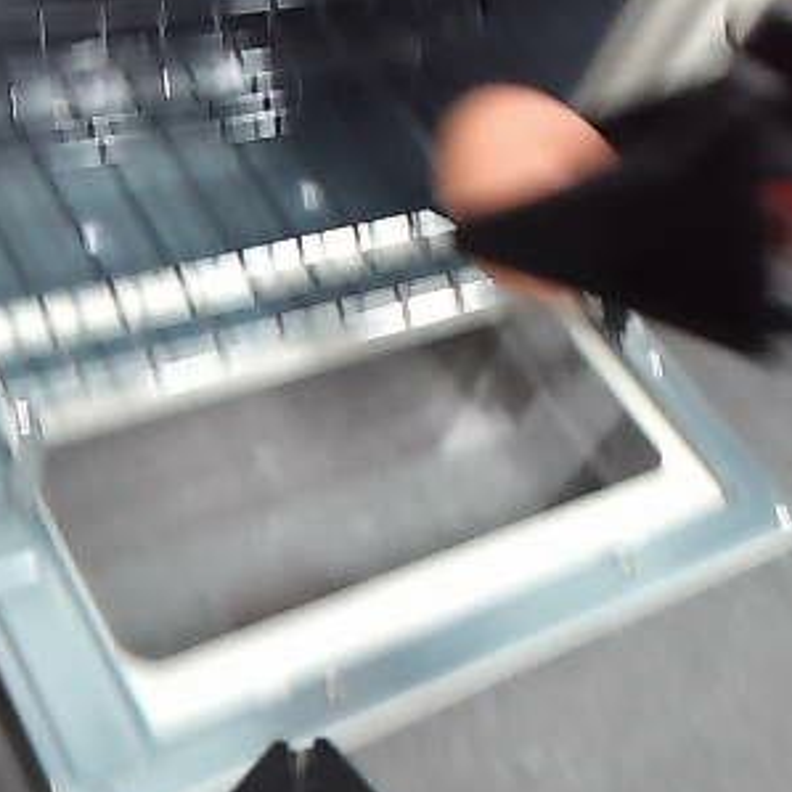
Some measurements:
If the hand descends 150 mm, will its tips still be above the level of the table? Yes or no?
yes
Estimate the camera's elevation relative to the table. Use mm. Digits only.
355
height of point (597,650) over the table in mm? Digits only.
0
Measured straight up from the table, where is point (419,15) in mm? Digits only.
55
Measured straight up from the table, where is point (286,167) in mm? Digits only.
17
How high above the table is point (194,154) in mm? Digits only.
17
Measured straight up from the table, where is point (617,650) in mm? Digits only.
0
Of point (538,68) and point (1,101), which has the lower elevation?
point (1,101)
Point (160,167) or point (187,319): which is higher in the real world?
point (187,319)
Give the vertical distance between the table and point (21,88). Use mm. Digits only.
18
